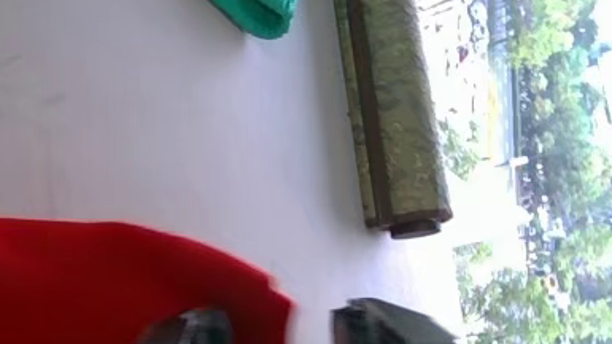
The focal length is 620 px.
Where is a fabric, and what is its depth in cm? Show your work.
Location: (404, 191)
Edge pixels: (344, 71), (424, 58)
Size in the image = √((424 − 344)² + (71 − 58)²) = 81 px
Real size ≈ 5.1 cm
Distance = focal length × real size / size in the image = 620 × 5.1 / 81 = 39.0 cm
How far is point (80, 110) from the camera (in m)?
0.175
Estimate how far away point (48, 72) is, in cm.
16.7
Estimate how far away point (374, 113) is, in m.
0.402
